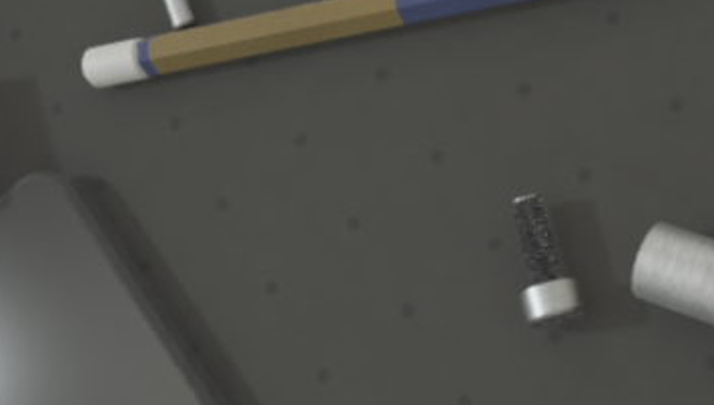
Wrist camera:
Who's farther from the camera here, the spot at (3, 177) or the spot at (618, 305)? the spot at (3, 177)
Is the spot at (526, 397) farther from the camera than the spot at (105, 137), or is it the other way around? the spot at (105, 137)
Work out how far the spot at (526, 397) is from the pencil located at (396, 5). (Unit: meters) roughly 0.081 metres
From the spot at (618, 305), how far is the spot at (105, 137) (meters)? roughly 0.122 metres
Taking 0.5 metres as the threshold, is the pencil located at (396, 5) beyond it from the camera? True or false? false
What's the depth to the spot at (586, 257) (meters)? roughly 0.282 metres
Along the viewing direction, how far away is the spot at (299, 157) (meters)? roughly 0.313 metres
